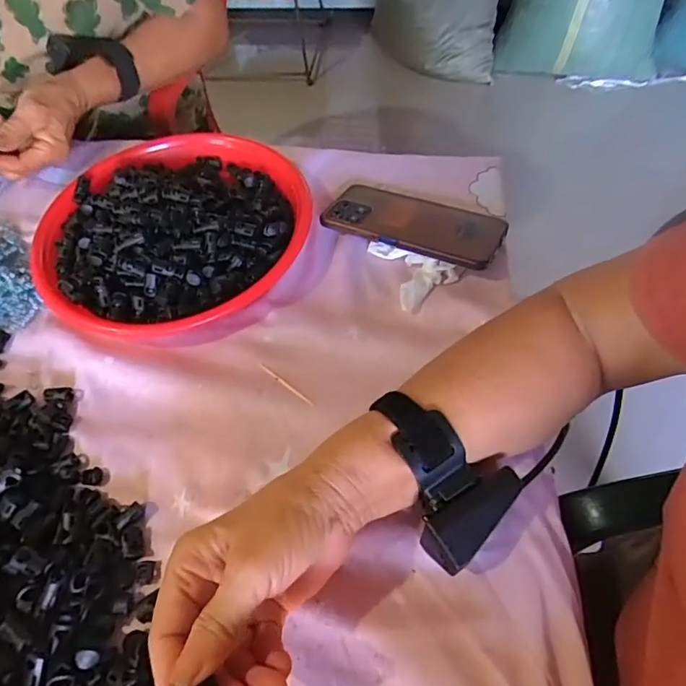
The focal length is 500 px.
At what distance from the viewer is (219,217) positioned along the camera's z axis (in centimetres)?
45.3

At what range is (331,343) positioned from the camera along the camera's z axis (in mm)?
406

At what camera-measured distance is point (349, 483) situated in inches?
11.25

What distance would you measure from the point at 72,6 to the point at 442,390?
2.046ft

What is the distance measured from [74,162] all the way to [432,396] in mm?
509

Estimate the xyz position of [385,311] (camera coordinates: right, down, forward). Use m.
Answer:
(0.036, -0.027, 0.425)

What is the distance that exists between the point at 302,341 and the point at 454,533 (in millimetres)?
190

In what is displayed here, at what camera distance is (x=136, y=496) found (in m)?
0.354

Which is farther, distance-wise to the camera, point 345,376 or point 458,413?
point 345,376

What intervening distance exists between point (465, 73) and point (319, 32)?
664mm

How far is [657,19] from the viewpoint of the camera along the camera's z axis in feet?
4.220

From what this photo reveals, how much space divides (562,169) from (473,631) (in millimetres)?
1674

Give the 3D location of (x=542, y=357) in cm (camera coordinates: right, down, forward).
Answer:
(12.9, 0.9, 32.1)

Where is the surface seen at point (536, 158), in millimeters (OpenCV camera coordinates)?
(636, -608, 1635)

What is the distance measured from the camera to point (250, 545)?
24.9 centimetres

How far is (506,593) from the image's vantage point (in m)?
0.305

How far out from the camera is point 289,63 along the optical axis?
5.283ft

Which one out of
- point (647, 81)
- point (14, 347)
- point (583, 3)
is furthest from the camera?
point (647, 81)

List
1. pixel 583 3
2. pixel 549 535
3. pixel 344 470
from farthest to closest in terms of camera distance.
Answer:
1. pixel 583 3
2. pixel 549 535
3. pixel 344 470

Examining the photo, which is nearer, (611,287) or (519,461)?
(611,287)

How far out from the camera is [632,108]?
4.958 ft

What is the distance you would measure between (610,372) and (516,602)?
0.525 ft
